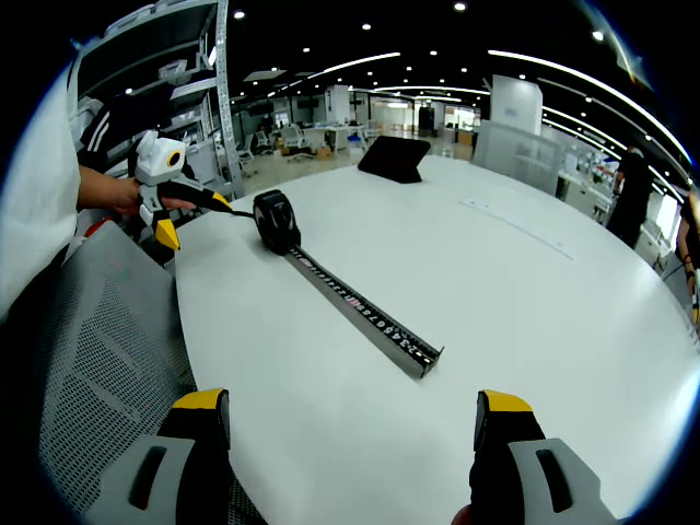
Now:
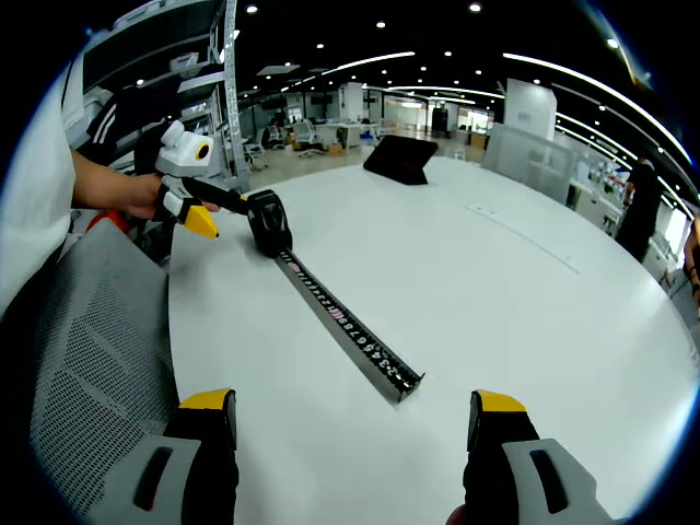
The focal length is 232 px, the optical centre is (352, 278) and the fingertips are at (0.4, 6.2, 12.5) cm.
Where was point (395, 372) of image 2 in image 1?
[415, 350]
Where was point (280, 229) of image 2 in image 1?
[288, 227]
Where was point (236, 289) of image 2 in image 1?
[249, 285]
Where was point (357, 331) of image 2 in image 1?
[375, 316]
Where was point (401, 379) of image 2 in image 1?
[422, 356]
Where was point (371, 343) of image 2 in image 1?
[390, 326]
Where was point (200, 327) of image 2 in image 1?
[215, 324]
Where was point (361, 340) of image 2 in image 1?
[380, 324]
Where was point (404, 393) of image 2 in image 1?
[426, 367]
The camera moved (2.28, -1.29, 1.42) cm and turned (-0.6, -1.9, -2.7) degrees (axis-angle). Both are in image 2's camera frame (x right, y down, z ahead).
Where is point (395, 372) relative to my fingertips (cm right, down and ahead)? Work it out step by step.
Same point in image 1: (415, 350)
Lens distortion: small
Corrected for the turn = (415, 350) rotated by (0.6, 1.9, 2.7) degrees = (420, 351)
Disparity in x = 420 - 395 = 25 px
Pixels from centre = 420 - 352 = 68 px
Depth = (focal length · move right - pixels from centre · move ahead) / disparity = (232 · 2.28 - 68 · 1.42) / 25 = (528.96 - 96.56) / 25 = 432.4 / 25 = 17.3 cm
Right of the camera ≈ 3.4 cm
Down from the camera ≈ 7.6 cm
Offset = (right, down, depth) - fingertips = (3.4, 7.6, 17.3) - (0.4, 6.2, 12.5) = (3.0, 1.4, 4.8) cm
Is that point where the fingertips would close? no
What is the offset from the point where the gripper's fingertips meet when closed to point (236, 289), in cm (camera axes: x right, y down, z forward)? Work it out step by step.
Same point in image 1: (249, 285)
Lens distortion: too large to triangulate
Estimated depth ≈ 26.7 cm
Right of the camera ≈ -14.6 cm
Down from the camera ≈ 1.4 cm
Offset = (right, down, depth) - fingertips = (-14.6, 1.4, 26.7) - (0.4, 6.2, 12.5) = (-15.0, -4.8, 14.2) cm
Is that point where the fingertips would close? no
